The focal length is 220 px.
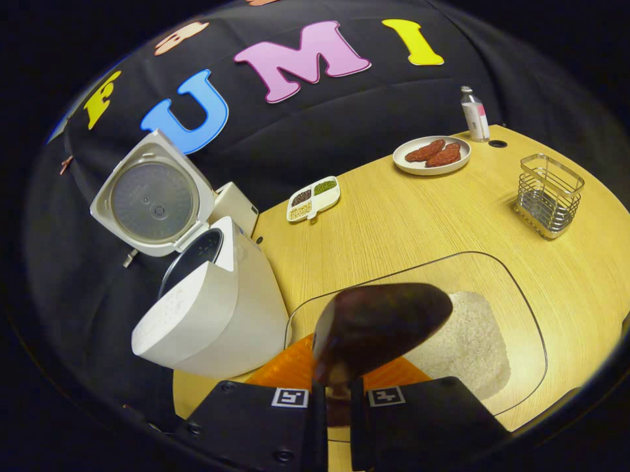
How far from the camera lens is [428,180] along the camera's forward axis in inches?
16.07

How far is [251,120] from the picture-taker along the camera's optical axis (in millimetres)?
553

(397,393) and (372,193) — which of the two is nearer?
(397,393)

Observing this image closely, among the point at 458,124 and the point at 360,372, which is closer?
the point at 360,372

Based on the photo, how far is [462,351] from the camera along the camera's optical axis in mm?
151

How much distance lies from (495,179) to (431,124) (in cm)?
42.8

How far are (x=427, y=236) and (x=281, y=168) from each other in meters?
0.551

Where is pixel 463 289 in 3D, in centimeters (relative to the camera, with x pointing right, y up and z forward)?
(18.7, -7.7, 21.1)

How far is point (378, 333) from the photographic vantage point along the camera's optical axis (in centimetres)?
5.9

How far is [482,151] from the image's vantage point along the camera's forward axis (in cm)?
38.0

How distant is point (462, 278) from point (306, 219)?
0.391 meters

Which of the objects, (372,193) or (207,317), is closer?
(207,317)

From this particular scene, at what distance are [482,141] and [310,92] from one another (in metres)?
0.539

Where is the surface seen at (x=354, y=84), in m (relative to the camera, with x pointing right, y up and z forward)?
(0.107, 0.547, 0.488)

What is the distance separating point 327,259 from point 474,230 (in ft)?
0.881

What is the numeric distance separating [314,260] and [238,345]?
0.805ft

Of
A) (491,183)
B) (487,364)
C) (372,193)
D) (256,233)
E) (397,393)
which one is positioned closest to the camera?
(397,393)

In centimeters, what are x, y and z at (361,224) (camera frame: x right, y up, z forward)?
(9.4, 2.6, 41.5)

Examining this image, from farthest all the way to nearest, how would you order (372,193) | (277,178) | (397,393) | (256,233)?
1. (277,178)
2. (256,233)
3. (372,193)
4. (397,393)

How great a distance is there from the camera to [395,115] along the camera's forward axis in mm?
563

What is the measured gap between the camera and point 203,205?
0.350 m

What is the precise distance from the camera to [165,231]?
0.363m

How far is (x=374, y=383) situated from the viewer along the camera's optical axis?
72mm
